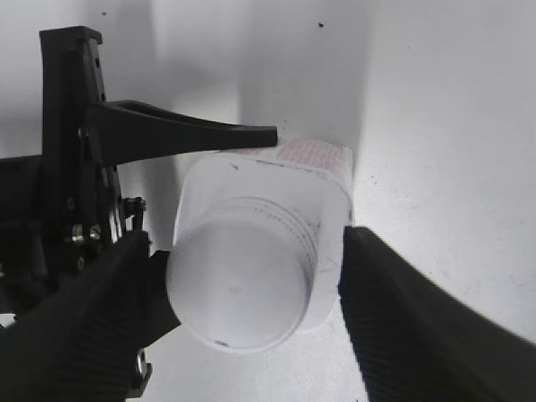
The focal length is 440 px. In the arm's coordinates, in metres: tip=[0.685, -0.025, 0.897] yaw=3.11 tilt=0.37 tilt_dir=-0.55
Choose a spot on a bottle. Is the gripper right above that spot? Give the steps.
Bottle: at (263, 217)
Where the gripper would land: (246, 262)
Error right in the image ≈ 0.005 m
Error up in the image ≈ 0.014 m
Image right, in the arm's axes = (cos(yaw), sin(yaw)) = (cos(3.11), sin(3.11)) = (-1.000, 0.032)
Image up, in the arm's axes = (-sin(yaw), cos(yaw)) = (-0.032, -1.000)
Move = error right × image right + error up × image up = 0.005 × (-1.000, 0.032) + 0.014 × (-0.032, -1.000) = (-0.005, -0.014) m
Target = tip + move = (0.685, -0.025) + (-0.005, -0.014) = (0.680, -0.039) m
Length of the move = √((-0.005)² + (-0.014)²) = 0.015 m
Lined up (within 0.02 m)? 0.015 < 0.02, so yes
